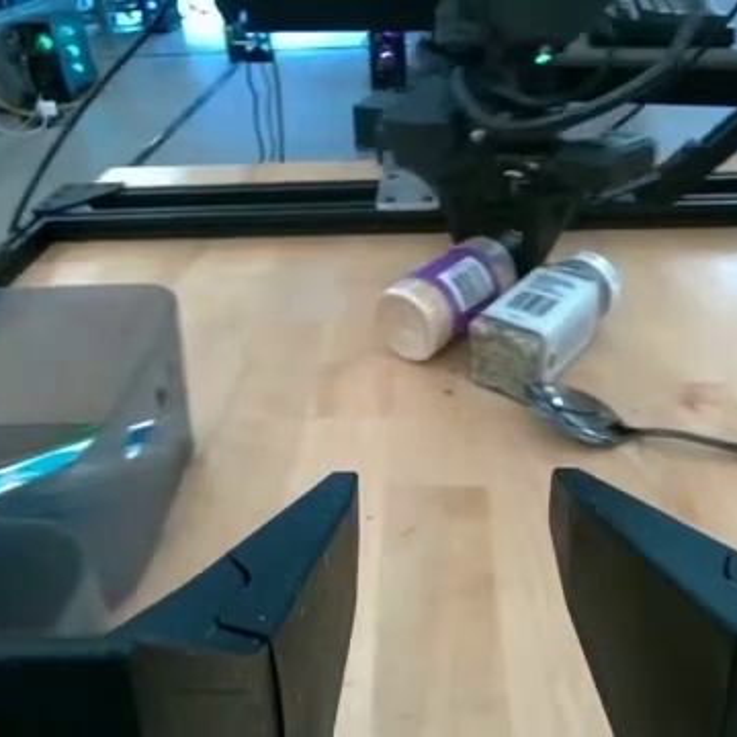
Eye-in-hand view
Operator: Suppose the photo fades out column by column, beginning on the right. Is the spoon at (576, 412) gone before the middle of the picture?
Robot: yes
Operator: Suppose a robot must pull the spoon at (576, 412), not push it, so it lines up with the image centre. Which side of the spoon at (576, 412) should the gripper hold, left or right?
Robot: left
